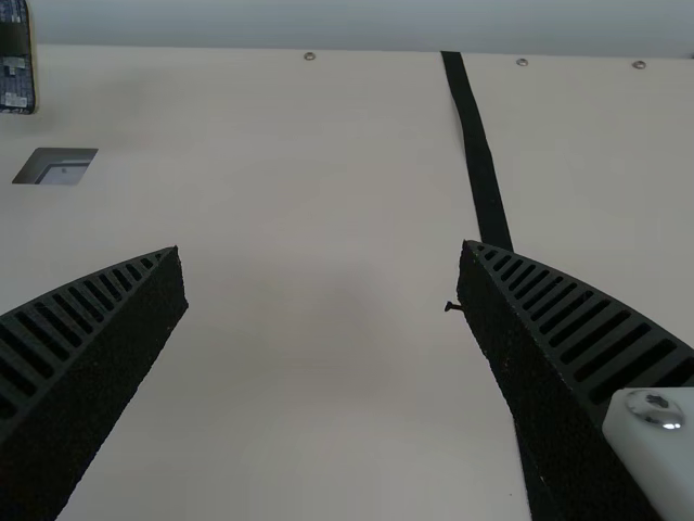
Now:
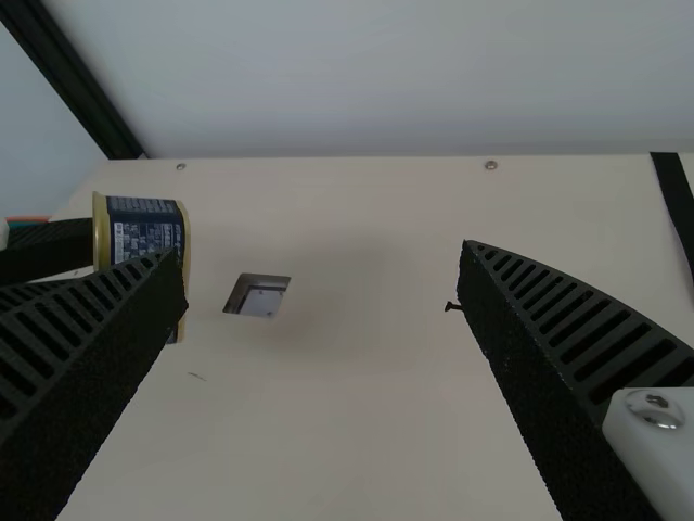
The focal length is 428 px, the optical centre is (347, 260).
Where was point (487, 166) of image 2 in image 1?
[306, 57]
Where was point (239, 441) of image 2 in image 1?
[30, 297]
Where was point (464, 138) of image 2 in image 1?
[287, 38]
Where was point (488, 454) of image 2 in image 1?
[293, 273]
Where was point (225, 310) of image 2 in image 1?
[14, 182]
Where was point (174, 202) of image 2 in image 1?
out of view
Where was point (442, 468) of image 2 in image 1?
[250, 289]
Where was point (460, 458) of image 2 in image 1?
[267, 280]
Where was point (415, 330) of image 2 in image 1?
[230, 186]
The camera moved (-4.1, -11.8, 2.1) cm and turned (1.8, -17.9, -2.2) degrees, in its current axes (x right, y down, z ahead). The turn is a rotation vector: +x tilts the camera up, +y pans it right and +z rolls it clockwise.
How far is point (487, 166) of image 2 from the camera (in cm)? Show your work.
Match in image 1: (306, 57)
Lens distortion: small
With the camera's turn undone = (306, 57) rotated by (-1.8, 17.9, 2.2) degrees = (449, 70)
Disparity in y = 70 - 166 = -96 px
Pixels from centre = 70 - 260 = -190 px
Depth = (focal length · move down - pixels from centre · move ahead) / disparity = (428 · (-11.8) - (-190) · 2.1) / (-96) = (-5050.4 - (-399)) / (-96) = -4651.4 / (-96) = 48.5 cm
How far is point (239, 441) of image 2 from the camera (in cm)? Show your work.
Match in image 1: (30, 297)
Lens distortion: small
With the camera's turn undone = (30, 297) rotated by (-1.8, 17.9, 2.2) degrees = (201, 296)
Disparity in y = 296 - 441 = -145 px
Pixels from centre = 296 - 260 = 36 px
Depth = (focal length · move down - pixels from centre · move ahead) / disparity = (428 · (-11.8) - 36 · 2.1) / (-145) = (-5050.4 - 75.6) / (-145) = -5126 / (-145) = 35.4 cm
